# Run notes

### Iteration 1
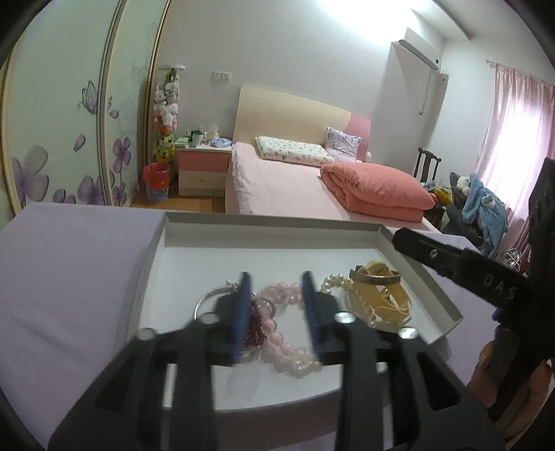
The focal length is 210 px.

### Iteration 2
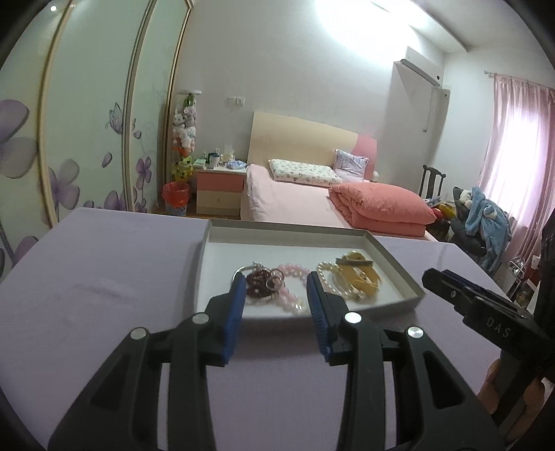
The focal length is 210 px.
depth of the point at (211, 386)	0.15 m
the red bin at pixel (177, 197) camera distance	1.73 m
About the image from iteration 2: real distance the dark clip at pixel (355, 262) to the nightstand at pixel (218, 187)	1.75 m
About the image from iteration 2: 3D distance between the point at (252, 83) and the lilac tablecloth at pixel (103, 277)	2.15 m
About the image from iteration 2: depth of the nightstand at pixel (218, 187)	1.88 m
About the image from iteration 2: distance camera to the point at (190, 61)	1.53 m
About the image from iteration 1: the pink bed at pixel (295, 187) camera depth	1.28 m
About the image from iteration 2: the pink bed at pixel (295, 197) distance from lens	1.53 m
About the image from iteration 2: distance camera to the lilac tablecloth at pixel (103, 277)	0.22 m
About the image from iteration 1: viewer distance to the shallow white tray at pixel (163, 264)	0.20 m
